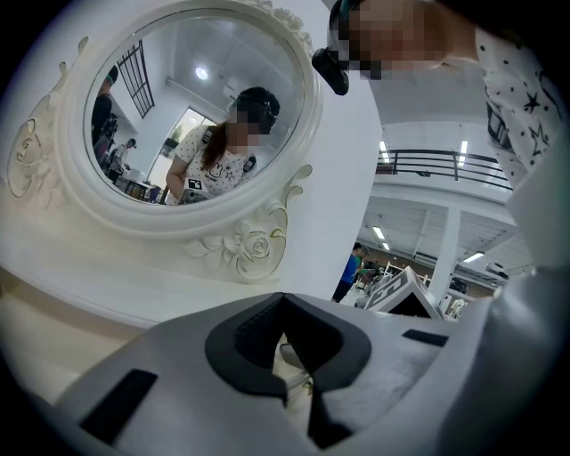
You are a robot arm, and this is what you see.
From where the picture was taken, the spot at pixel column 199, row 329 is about 0.047 m away.
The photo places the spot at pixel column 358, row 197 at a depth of 0.629 m.
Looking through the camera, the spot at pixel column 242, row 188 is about 0.230 m away.
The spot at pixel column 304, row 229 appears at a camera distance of 0.394 m.
